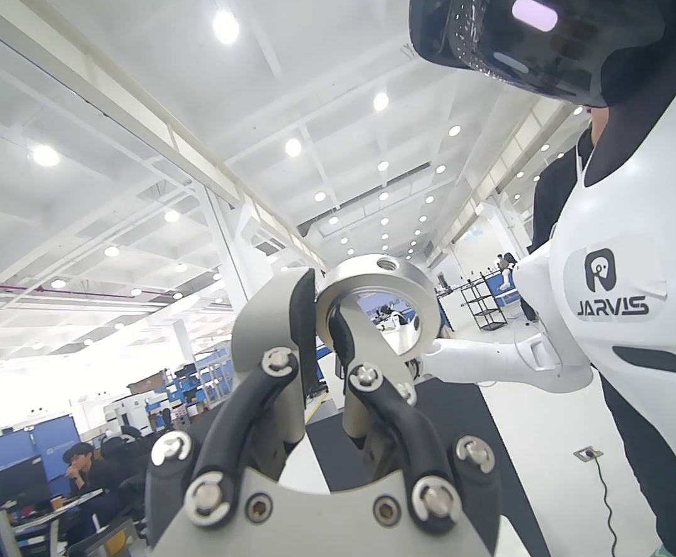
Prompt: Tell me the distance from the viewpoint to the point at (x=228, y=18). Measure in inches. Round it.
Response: The point at (x=228, y=18) sits about 131 in away.

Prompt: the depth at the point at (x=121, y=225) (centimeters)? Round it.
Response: 499 cm or so.

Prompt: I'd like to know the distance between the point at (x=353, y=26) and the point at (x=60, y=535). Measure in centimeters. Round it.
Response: 622 cm or so.

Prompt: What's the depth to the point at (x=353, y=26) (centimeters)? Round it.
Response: Looks like 392 cm.

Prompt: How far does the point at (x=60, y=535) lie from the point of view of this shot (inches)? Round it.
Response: It's roughly 81 in from the lens.

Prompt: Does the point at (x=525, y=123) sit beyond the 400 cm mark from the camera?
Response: yes

